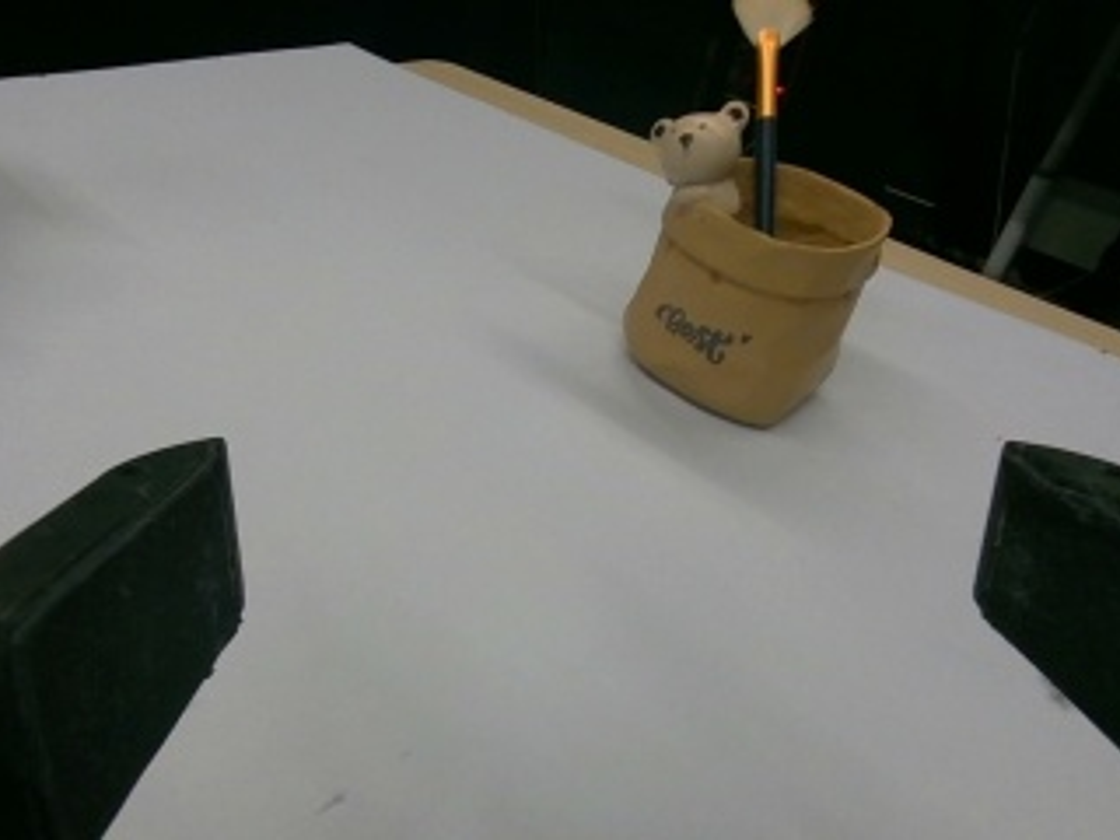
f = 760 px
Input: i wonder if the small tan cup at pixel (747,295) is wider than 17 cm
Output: nope
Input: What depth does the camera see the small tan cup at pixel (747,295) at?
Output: The camera is 25.9 cm from the small tan cup at pixel (747,295).
